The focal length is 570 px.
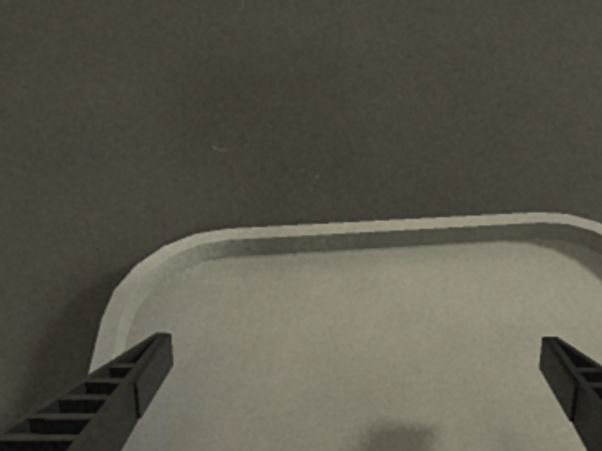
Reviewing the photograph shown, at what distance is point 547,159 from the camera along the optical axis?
275mm

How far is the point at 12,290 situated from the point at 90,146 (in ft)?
0.288

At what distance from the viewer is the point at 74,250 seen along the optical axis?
0.239 meters

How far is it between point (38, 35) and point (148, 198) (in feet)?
0.583

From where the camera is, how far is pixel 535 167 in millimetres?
271

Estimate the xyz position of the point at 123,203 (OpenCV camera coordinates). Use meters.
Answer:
(-0.076, -0.010, 0.258)

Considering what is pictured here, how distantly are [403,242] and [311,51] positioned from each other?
0.566 feet

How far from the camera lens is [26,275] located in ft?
0.756

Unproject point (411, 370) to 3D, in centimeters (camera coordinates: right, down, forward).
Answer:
(3.7, 4.9, 19.1)

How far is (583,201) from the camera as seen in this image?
25.2 cm

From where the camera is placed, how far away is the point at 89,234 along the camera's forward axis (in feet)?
0.804

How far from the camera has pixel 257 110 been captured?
0.308m

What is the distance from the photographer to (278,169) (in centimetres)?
27.3

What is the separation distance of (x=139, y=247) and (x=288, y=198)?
0.065m
